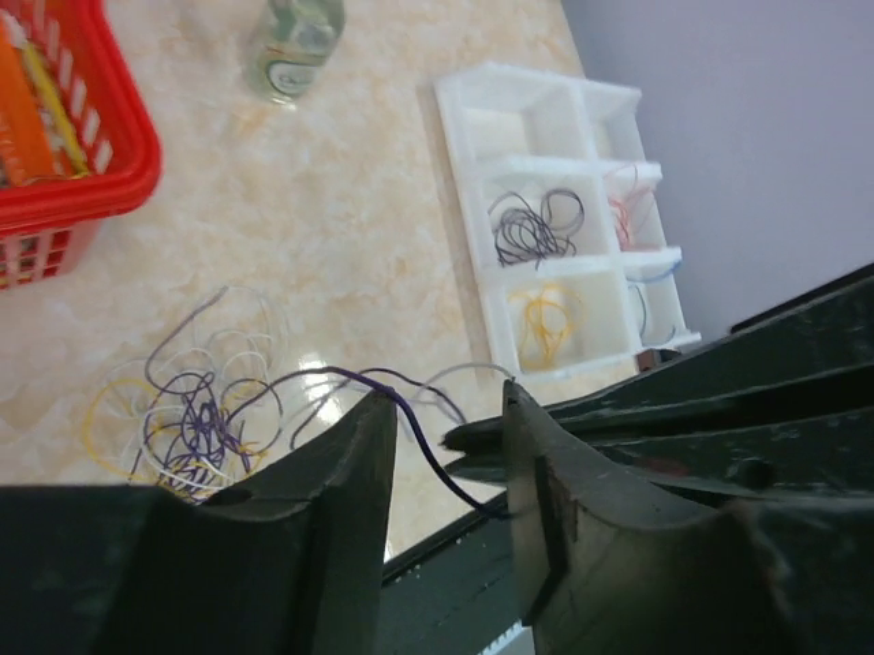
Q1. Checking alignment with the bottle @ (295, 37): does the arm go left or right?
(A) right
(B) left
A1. B

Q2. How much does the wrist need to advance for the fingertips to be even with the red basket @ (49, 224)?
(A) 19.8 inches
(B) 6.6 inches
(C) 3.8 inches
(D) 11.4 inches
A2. C

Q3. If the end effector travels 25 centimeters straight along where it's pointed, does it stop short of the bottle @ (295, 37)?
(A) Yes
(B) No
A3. A

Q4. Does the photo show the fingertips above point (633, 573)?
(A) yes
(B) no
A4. A

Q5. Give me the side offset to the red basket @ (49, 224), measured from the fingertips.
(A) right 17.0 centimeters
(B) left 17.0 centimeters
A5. B

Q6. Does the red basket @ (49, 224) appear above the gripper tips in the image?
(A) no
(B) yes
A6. B

